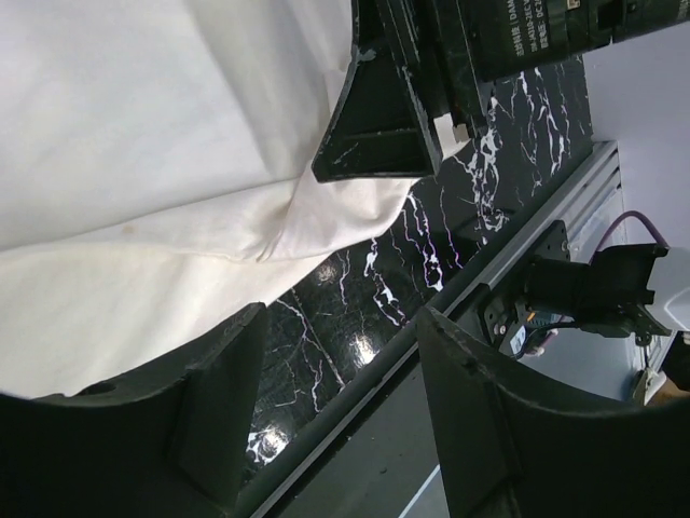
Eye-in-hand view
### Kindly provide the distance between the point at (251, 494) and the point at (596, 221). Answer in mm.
Around 601 millimetres.

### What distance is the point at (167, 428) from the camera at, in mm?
Around 70 millimetres.

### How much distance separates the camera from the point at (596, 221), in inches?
Around 24.9 inches.

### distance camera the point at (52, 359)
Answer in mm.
Around 211 millimetres.

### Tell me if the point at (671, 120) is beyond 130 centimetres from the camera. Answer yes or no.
No.

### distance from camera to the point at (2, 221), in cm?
Around 19.6 centimetres.

